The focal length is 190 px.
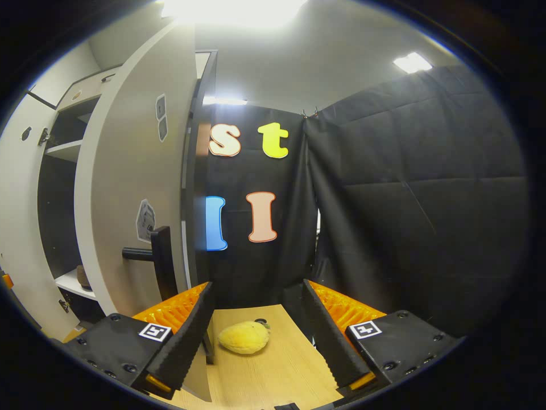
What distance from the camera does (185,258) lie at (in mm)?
289

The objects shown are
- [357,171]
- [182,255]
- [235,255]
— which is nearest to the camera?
[182,255]

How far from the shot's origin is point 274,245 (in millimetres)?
1041

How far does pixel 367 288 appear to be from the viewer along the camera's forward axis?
0.656 metres

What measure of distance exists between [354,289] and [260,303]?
0.586 metres

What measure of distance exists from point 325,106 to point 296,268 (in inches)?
48.78

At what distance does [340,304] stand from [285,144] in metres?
1.139

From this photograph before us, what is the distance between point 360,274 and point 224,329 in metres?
0.627

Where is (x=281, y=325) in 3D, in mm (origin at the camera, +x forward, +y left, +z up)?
(666, -54, -626)

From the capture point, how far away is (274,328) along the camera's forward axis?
641 millimetres

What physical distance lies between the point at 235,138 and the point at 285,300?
3.836 ft

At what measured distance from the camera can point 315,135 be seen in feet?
3.489

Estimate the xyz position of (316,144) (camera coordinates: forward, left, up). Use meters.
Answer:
(1.050, -0.275, 0.420)

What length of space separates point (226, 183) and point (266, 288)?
74.3 centimetres

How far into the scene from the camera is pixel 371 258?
0.678 meters

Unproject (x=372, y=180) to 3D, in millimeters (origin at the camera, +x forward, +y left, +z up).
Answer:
(685, -426, 117)

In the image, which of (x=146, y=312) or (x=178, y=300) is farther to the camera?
(x=178, y=300)

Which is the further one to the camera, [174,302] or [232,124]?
[232,124]

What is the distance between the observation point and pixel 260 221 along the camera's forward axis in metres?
1.012

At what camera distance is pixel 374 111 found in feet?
2.163

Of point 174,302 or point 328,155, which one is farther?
point 328,155

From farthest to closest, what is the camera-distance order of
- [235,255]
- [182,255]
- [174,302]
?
[235,255]
[182,255]
[174,302]

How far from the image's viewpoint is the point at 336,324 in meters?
0.075
